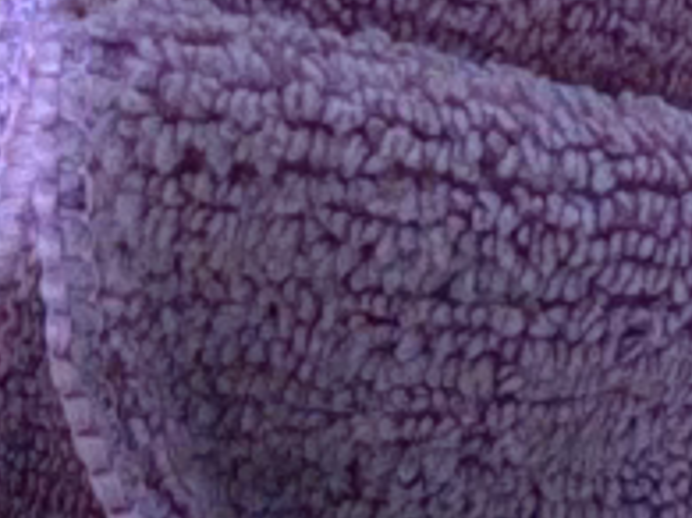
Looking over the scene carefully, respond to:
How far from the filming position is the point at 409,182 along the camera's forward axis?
0.085 m

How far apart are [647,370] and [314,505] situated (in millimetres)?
29

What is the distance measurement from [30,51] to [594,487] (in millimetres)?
55

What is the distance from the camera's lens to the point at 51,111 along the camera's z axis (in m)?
0.080

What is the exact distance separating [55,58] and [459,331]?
35 mm

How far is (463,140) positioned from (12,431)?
0.039 m

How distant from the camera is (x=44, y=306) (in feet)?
0.269

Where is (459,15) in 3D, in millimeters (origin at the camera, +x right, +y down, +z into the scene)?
(9, -19, 92)

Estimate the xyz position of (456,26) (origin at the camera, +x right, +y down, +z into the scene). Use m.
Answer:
(0.009, -0.018, 0.092)

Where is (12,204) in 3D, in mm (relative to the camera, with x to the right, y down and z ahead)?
(-23, -4, 82)

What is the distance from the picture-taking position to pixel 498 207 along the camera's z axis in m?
0.087

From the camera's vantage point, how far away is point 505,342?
8.9 cm

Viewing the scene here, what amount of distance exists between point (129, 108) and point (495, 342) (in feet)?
0.106

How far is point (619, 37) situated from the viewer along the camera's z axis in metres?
0.095

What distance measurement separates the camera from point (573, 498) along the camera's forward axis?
0.093 meters

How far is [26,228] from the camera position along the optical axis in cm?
8.1

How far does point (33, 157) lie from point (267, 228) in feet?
0.055

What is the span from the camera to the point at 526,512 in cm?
9.2
